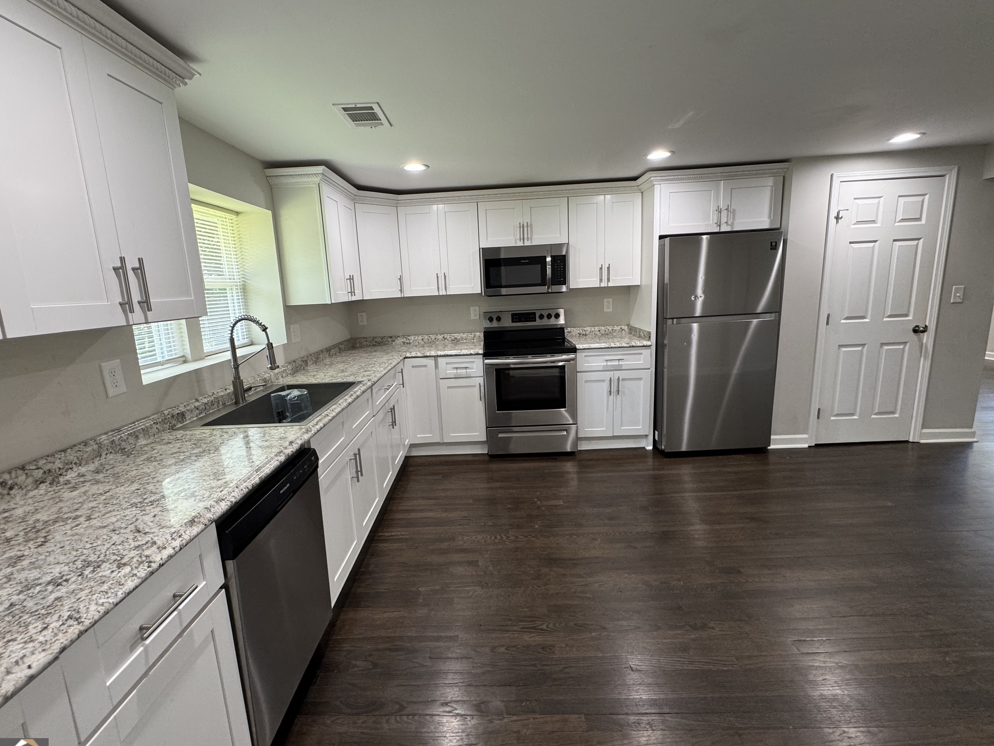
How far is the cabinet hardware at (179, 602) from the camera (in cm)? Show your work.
Edge pixels: (140, 639), (198, 584)
Actual size ~ 17.2 cm
Apparent size = sqrt((198 - 140)**2 + (639 - 584)**2) = 80 px
Focal length ~ 440 px
Depth = focal length * actual size / apparent size = 440 * 17.2 / 80 = 94.6 cm
